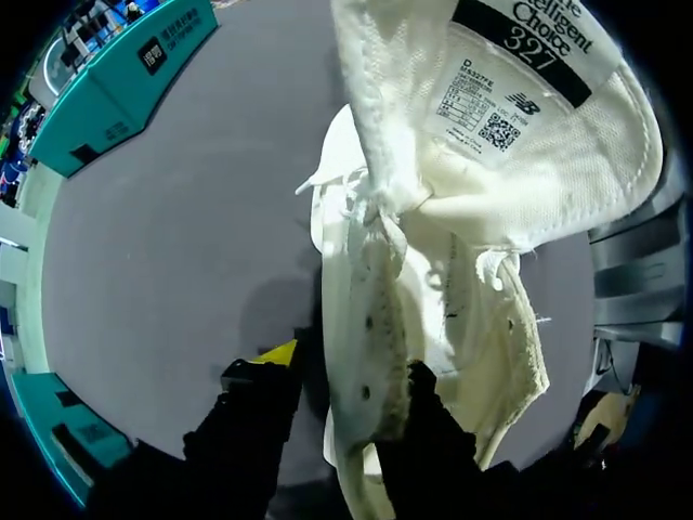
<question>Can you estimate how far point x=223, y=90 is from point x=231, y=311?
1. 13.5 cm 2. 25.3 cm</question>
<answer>2. 25.3 cm</answer>
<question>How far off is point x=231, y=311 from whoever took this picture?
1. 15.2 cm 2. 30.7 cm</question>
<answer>1. 15.2 cm</answer>
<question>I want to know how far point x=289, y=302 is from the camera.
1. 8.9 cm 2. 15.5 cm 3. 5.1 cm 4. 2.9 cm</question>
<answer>2. 15.5 cm</answer>
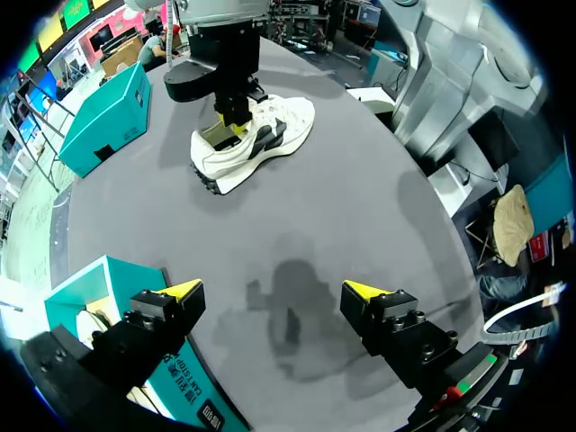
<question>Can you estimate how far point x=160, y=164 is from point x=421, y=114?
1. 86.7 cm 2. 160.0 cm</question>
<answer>1. 86.7 cm</answer>
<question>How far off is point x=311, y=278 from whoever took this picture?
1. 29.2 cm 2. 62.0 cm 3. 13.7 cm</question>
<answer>1. 29.2 cm</answer>
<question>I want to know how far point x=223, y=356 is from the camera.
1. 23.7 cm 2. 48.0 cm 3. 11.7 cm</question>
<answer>1. 23.7 cm</answer>
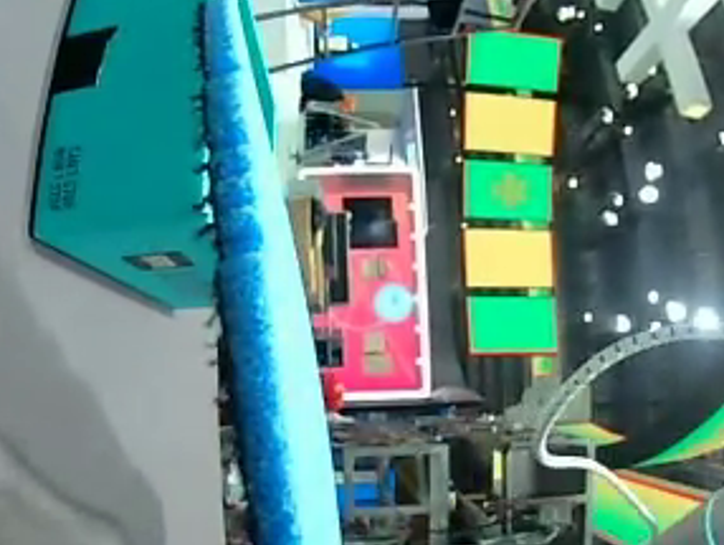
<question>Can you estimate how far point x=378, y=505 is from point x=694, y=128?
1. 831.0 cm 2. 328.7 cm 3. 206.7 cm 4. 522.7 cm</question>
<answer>4. 522.7 cm</answer>
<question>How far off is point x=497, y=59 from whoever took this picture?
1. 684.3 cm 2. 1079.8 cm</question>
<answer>1. 684.3 cm</answer>
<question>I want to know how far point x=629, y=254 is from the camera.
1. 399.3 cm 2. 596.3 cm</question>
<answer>2. 596.3 cm</answer>
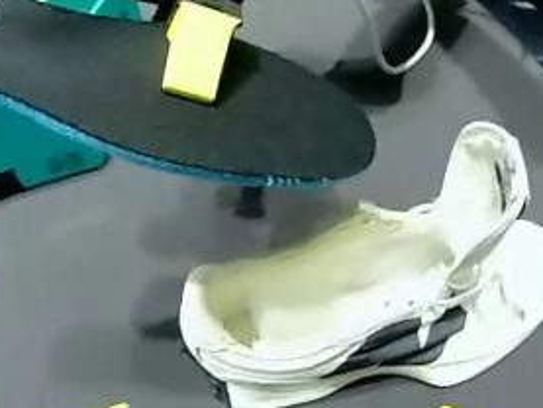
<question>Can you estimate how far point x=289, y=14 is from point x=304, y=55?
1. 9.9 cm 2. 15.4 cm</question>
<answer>2. 15.4 cm</answer>
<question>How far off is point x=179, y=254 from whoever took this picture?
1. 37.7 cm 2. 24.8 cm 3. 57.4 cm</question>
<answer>1. 37.7 cm</answer>
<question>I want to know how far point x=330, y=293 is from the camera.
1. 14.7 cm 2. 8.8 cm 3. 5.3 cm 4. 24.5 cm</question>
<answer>4. 24.5 cm</answer>
